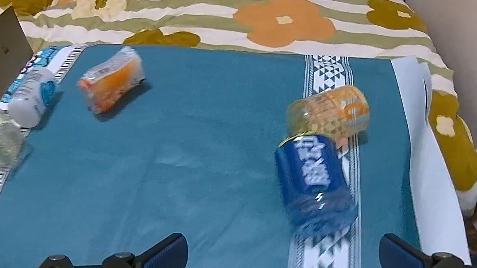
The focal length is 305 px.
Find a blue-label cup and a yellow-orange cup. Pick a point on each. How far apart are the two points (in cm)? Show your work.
Blue-label cup: at (312, 177), depth ≈ 26.0 cm
Yellow-orange cup: at (328, 114), depth ≈ 30.8 cm
Difference in the image plane ≈ 6.6 cm
Depth difference = 30.8 - 26.0 = 4.8 cm
Straight-line distance = sqrt(difference in the image plane^2 + depth difference^2) = sqrt(6.6^2 + 4.8^2) = 8.2 cm
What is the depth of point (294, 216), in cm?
26.5
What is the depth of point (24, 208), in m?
0.267
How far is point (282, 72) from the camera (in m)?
0.418
